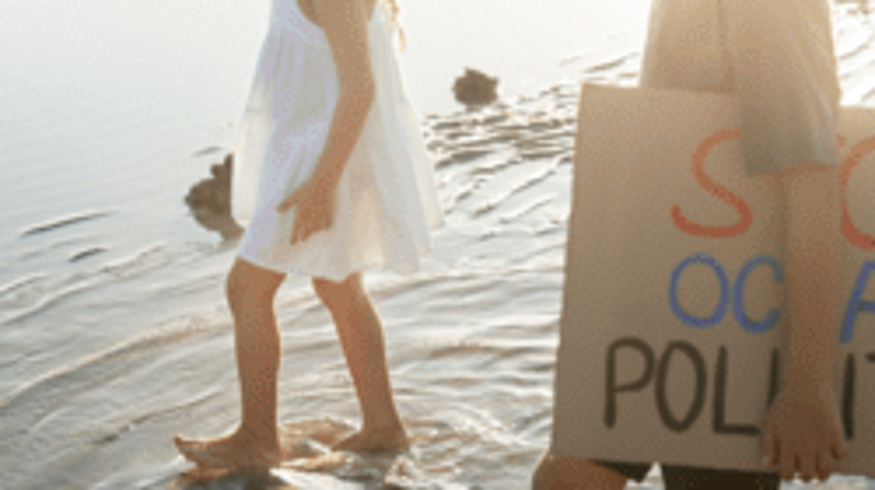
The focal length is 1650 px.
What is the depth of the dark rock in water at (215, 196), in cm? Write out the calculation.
Edges: (225, 155), (234, 238)
Physical size ≈ 33.0 cm
Size in the image = √((234 - 225)² + (238 - 155)²) = 83 px
Depth = focal length · physical size / size in the image = 1650 · 33.0 / 83 = 656.0 cm
